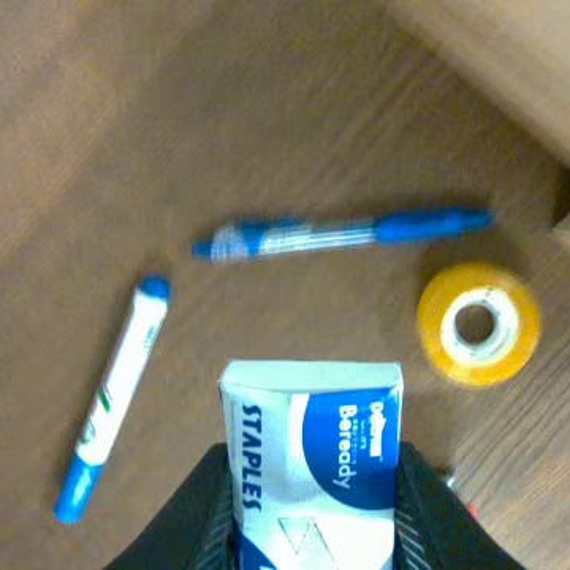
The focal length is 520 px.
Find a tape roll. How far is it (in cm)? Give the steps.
Position in the image: (482, 363)
Opposite edges: (479, 263), (479, 385)
Size in pixels = 385 - 263 = 122 px
Physical size: about 5.8 cm
Depth = focal length * physical size / size in pixels = 520 * 5.8 / 122 = 24.7 cm
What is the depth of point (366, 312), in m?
0.258
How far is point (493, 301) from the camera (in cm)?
24.0
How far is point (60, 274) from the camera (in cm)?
25.9
